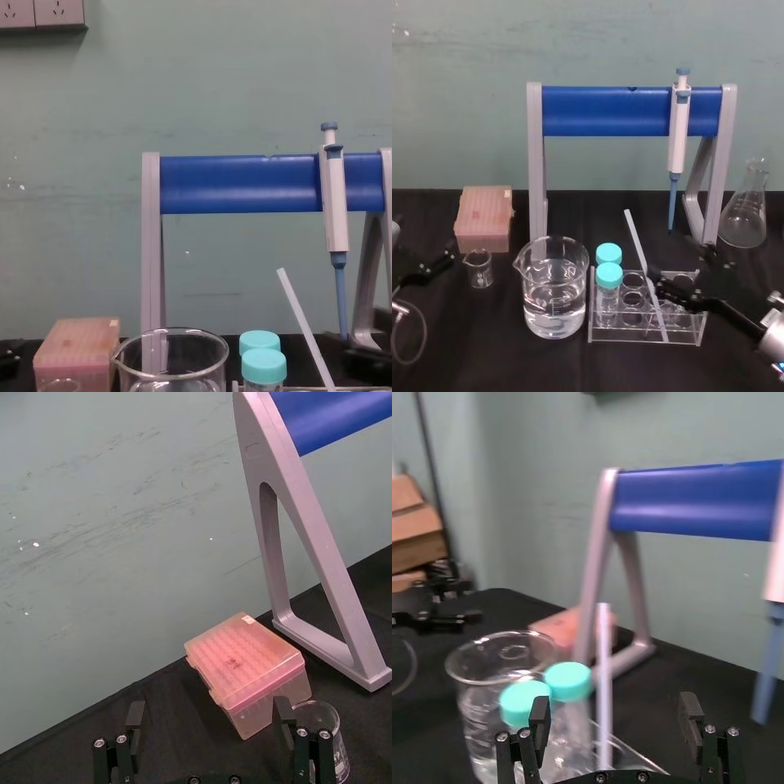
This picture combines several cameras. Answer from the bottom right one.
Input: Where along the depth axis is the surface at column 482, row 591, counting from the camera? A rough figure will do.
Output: 34 inches
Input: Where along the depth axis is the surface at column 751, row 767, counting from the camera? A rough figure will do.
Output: 11 inches
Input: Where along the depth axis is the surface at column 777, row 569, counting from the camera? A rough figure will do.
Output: 9 inches
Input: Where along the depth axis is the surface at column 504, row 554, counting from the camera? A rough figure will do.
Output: 56 inches
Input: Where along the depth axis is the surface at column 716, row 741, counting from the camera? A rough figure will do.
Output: 6 inches
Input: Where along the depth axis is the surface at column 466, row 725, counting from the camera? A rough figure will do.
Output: 11 inches
